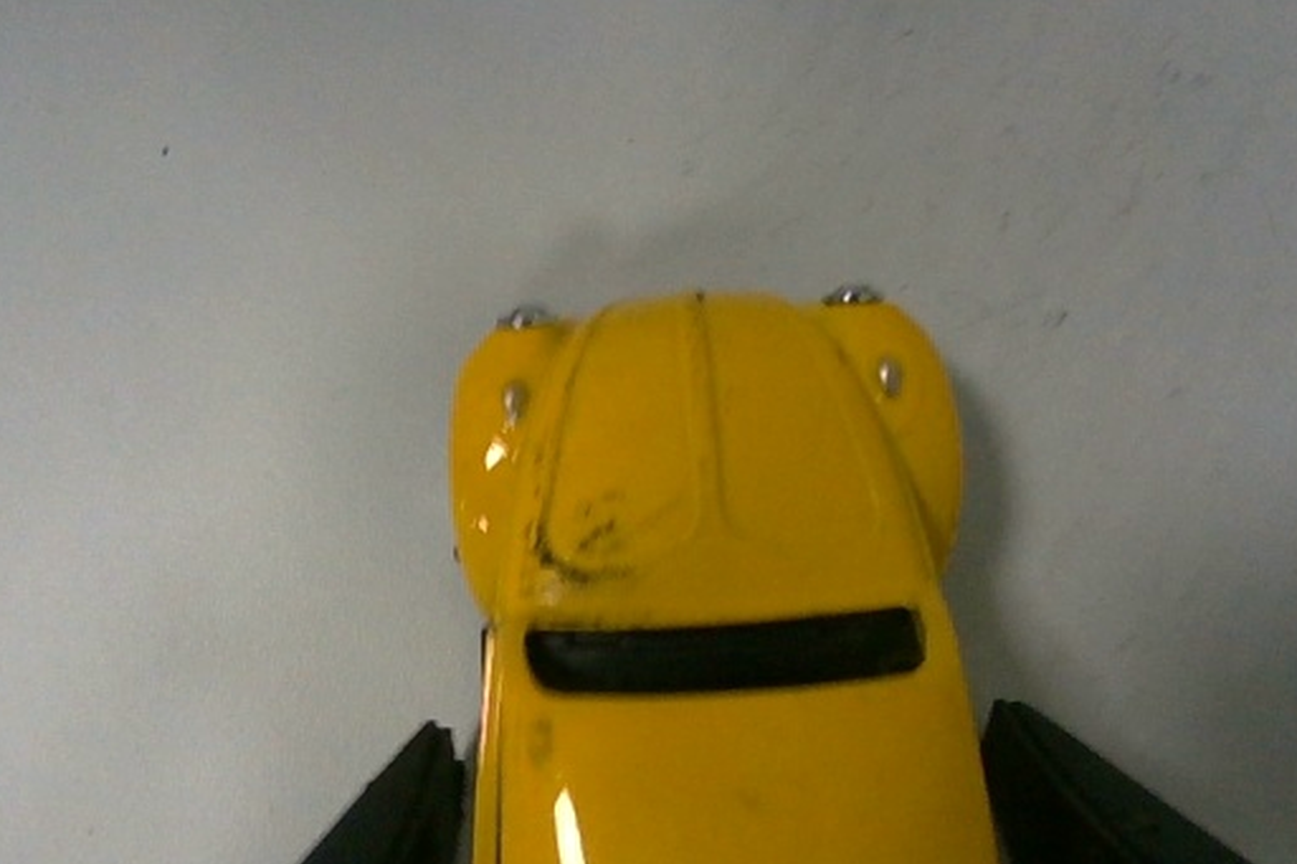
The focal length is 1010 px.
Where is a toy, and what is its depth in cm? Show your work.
Pixel: (723, 730)
Opposite edges: (482, 718), (968, 695)
Apparent size = sqrt((968 - 482)^2 + (718 - 695)^2) = 487 px
True size ≈ 4.1 cm
Depth = focal length * true size / apparent size = 1010 * 4.1 / 487 = 8.5 cm
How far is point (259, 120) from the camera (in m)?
0.128
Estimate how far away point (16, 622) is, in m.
0.115
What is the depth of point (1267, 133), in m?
0.119
